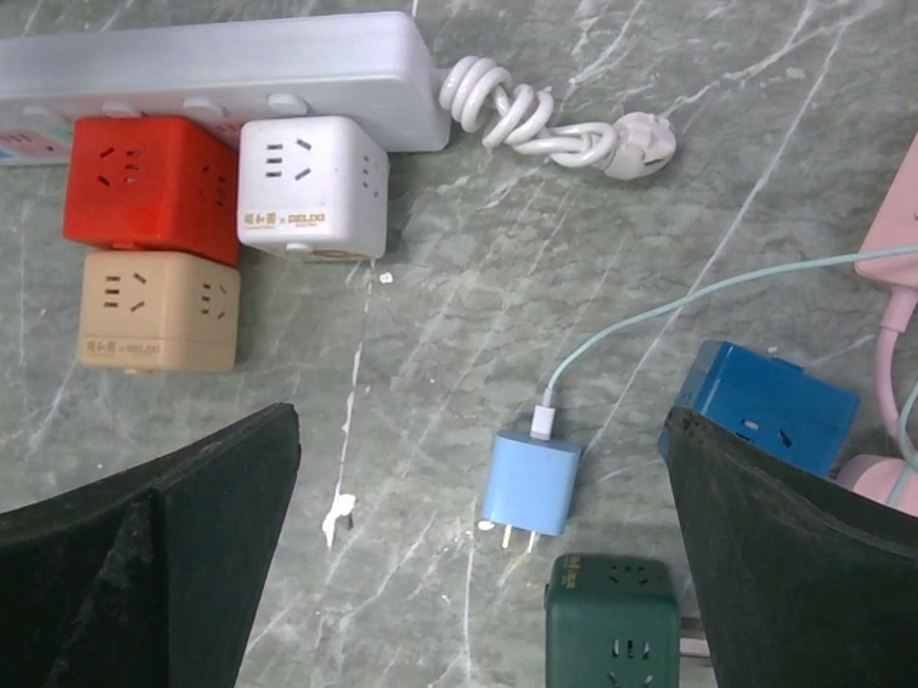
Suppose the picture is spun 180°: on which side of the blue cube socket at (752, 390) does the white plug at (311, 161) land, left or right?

right

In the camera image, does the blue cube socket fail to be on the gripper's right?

no

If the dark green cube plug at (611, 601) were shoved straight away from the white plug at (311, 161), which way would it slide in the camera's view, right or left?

right

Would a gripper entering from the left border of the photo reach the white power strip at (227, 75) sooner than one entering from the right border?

yes

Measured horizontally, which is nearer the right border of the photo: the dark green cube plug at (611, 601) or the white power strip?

the dark green cube plug

